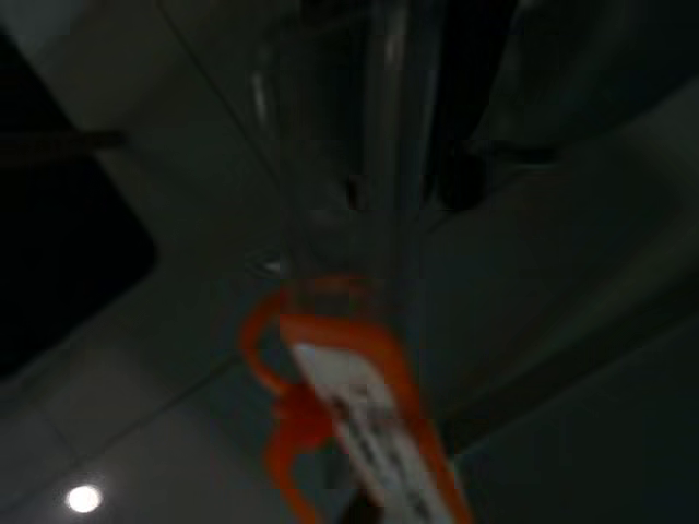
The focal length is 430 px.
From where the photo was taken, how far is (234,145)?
2.235ft

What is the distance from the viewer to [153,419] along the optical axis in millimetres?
804

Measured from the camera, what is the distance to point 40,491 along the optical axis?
867mm

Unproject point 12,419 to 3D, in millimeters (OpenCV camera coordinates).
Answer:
(-683, 302, 858)

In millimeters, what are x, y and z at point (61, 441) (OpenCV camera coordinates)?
(-576, 341, 845)

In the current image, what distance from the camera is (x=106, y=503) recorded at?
0.848 m

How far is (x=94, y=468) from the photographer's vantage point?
0.843 m

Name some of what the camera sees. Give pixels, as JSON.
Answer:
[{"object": "keys", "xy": [338, 403]}]

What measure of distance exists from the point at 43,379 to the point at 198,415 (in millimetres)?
333

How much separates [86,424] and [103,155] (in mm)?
515

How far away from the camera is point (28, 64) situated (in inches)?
27.70

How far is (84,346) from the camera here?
810 millimetres

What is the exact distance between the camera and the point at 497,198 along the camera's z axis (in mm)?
629
